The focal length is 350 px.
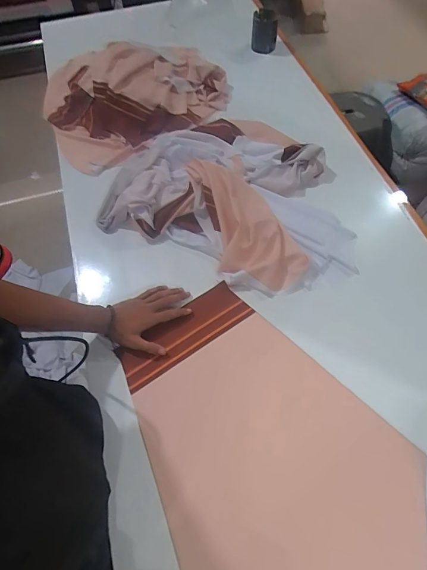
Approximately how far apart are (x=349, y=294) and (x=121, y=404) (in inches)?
19.61

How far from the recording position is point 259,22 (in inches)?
43.30

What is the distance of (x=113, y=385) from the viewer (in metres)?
0.652

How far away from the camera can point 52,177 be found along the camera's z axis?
2.018 m

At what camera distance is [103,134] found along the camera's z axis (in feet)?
3.133

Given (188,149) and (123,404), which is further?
(188,149)

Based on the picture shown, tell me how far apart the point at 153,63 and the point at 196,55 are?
0.577 feet

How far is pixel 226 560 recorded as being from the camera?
1.762 ft

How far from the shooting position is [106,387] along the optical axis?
65.2cm

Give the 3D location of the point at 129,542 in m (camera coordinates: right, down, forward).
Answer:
(-0.129, 0.394, 0.535)

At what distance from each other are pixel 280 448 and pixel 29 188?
1969 millimetres

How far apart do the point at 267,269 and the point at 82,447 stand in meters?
0.465

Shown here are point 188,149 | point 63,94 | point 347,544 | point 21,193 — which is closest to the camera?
point 347,544

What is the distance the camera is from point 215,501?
0.574m

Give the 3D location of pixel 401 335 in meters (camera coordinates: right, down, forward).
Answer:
(0.371, 0.099, 0.687)

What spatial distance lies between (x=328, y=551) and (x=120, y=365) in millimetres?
461

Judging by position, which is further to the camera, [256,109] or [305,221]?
[256,109]

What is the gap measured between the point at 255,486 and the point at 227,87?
1031 millimetres

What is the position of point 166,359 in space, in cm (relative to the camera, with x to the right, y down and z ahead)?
(-8.9, 14.1, 66.6)

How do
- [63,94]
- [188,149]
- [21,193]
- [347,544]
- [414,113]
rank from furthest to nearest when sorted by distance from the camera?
1. [21,193]
2. [414,113]
3. [63,94]
4. [188,149]
5. [347,544]

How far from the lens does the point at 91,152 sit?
95.5cm

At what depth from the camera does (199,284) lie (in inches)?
29.55

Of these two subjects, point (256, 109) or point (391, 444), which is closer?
point (391, 444)
